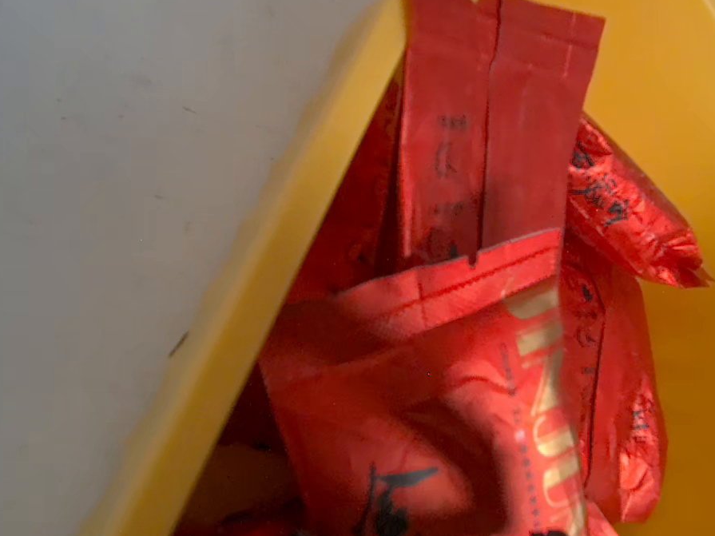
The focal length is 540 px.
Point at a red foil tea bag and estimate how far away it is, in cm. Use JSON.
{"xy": [626, 220], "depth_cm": 13.8}
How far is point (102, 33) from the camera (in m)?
0.115
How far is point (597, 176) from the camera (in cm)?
13.0
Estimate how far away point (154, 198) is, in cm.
12.0
